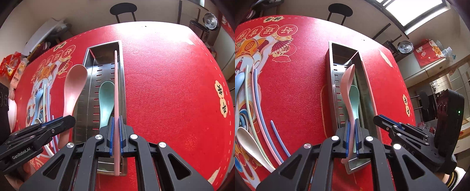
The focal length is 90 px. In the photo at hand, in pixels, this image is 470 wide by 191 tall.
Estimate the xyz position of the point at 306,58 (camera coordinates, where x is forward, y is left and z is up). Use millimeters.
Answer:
(183, 110, 94)

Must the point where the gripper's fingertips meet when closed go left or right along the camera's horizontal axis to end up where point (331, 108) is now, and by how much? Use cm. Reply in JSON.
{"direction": "left", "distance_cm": 3.8}

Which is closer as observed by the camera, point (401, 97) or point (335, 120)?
point (335, 120)

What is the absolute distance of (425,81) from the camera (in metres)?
1.549

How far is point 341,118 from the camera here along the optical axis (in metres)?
0.185

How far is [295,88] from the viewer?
0.499 ft

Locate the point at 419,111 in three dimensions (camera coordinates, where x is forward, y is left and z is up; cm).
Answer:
(268.3, -253.0, -51.5)

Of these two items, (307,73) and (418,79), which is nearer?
(307,73)

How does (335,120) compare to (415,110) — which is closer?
(335,120)

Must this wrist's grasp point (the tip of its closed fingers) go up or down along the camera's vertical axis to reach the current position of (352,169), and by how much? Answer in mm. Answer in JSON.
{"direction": "down", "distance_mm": 87}

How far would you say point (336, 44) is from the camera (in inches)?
7.83

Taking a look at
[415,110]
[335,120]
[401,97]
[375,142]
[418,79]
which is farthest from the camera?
[415,110]

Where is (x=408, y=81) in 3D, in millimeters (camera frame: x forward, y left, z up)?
(1501, -1111, 324)

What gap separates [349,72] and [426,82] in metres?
2.319

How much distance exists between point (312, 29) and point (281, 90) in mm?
240

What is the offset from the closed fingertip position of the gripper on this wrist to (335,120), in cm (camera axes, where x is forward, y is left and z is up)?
(1.9, 2.8, -0.4)

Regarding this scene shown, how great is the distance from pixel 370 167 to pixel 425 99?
3.695 ft

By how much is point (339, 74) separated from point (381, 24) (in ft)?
4.135

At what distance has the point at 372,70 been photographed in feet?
1.024

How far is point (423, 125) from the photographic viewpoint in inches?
81.71

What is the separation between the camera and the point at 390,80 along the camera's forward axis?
1.223 feet

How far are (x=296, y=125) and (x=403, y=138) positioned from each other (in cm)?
16.8

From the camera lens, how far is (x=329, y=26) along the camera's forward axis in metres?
0.280

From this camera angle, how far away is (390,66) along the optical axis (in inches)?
17.16

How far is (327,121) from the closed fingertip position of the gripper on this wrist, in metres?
0.061

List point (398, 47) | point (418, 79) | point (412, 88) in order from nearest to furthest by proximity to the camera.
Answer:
point (398, 47) → point (418, 79) → point (412, 88)

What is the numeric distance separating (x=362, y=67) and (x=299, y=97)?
165 mm
